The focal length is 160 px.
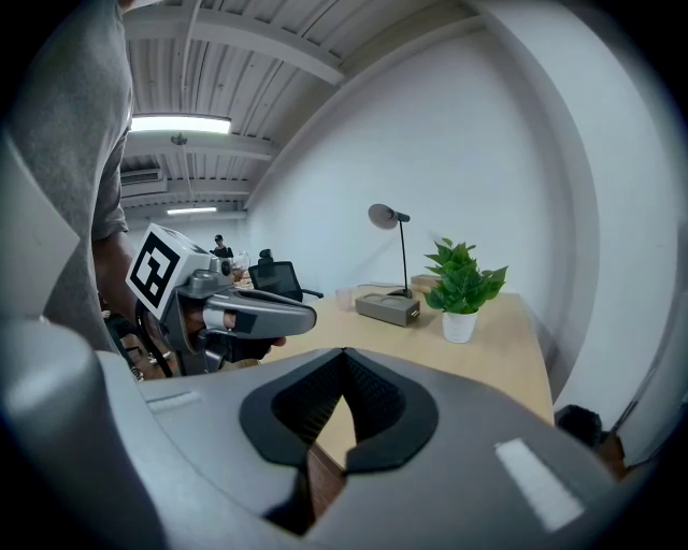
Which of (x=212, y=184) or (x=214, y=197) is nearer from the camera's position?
(x=212, y=184)

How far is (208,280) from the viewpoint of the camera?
4.76 inches

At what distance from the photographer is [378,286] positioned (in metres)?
1.112

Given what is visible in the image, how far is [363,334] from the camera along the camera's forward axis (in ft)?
1.632

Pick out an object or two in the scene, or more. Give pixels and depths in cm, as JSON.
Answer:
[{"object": "plant", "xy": [461, 288], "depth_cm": 34.7}]

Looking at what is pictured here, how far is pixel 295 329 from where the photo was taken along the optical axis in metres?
0.121

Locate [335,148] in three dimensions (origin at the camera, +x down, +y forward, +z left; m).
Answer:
(-1.158, 1.308, 0.092)

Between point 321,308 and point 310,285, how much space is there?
1.328 meters

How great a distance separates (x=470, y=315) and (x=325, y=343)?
0.406m

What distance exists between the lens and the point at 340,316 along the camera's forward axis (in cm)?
66.2

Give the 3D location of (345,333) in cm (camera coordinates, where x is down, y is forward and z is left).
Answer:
(20.1, 51.7, 0.1)

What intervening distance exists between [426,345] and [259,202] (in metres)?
3.844

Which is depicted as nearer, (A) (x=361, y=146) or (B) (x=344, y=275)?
(A) (x=361, y=146)

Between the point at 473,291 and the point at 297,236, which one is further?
the point at 297,236

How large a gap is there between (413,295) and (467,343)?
45.2cm

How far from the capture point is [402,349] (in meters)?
0.393

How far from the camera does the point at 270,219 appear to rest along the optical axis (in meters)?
2.743

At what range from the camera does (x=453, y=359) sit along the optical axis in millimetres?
317
